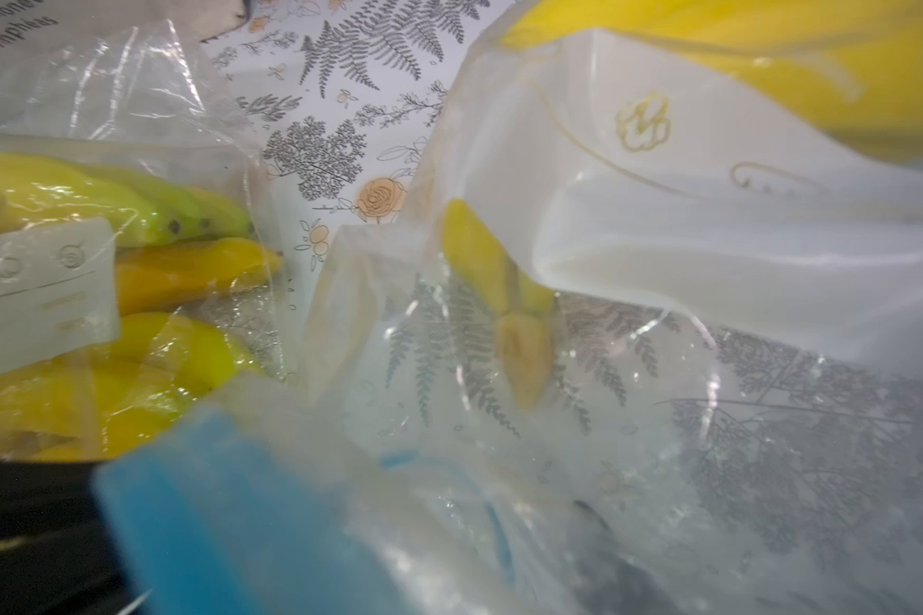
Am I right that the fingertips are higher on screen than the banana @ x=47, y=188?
No.
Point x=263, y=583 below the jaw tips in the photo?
Yes.
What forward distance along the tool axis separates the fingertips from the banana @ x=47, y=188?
9.6 centimetres.
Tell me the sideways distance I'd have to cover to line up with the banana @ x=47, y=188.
Left 17.5 centimetres.
